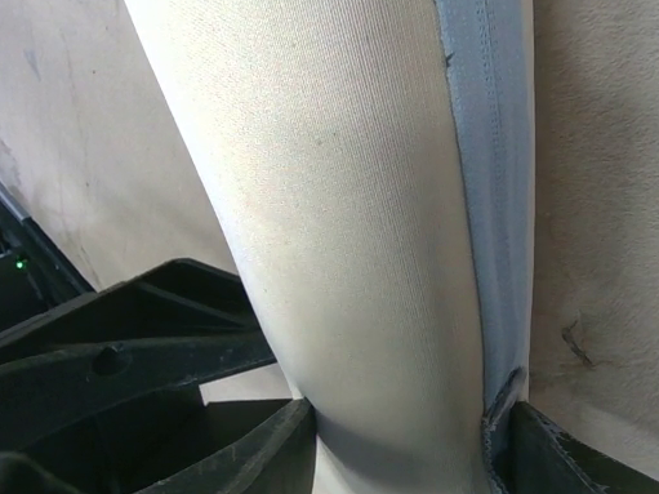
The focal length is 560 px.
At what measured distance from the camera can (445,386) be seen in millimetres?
110

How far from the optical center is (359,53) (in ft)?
0.282

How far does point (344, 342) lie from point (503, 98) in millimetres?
55

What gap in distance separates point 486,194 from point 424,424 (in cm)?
5.1

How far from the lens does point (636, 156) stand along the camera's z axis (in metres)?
0.106

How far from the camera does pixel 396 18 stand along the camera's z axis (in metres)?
0.084

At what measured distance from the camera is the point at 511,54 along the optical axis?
88 mm

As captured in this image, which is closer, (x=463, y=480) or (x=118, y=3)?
(x=463, y=480)

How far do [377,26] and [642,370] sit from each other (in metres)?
0.100

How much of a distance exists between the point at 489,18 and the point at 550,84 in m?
0.038

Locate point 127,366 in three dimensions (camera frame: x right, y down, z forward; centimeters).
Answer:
(-5.6, 3.4, 16.9)

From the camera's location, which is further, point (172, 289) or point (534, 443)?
point (172, 289)

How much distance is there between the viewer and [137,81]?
26.3 cm

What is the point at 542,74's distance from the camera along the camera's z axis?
11.5 centimetres

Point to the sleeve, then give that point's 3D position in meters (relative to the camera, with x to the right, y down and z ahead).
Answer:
(346, 194), at (0.003, -0.009, 0.096)

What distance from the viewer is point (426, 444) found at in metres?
0.118

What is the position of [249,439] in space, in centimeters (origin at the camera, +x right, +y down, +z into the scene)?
(-1.4, 3.5, 10.6)

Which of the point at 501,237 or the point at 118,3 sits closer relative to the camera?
the point at 501,237
